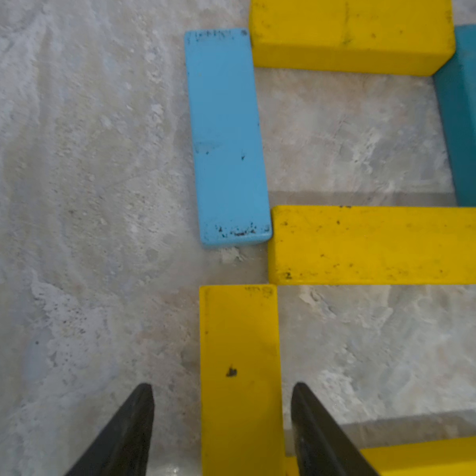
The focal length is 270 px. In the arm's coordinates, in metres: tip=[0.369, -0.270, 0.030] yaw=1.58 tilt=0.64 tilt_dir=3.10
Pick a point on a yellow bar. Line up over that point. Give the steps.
Yellow bar: at (238, 350)
Spot straight below the gripper: (223, 390)
Error right in the image ≈ 0.006 m
Error up in the image ≈ 0.013 m
Image right, in the arm's axes = (cos(yaw), sin(yaw)) = (cos(1.58), sin(1.58)) = (-0.009, 1.000)
Image up, in the arm's axes = (-sin(yaw), cos(yaw)) = (-1.000, -0.009)
Move = error right × image right + error up × image up = 0.006 × (-0.009, 1.000) + 0.013 × (-1.000, -0.009) = (-0.013, 0.006) m
Goal = tip + move = (0.369, -0.270) + (-0.013, 0.006) = (0.356, -0.264) m
Distance to move = √((-0.013)² + 0.006²) = 0.014 m
Already lined up (within 0.02 m)? 0.014 < 0.02, so yes
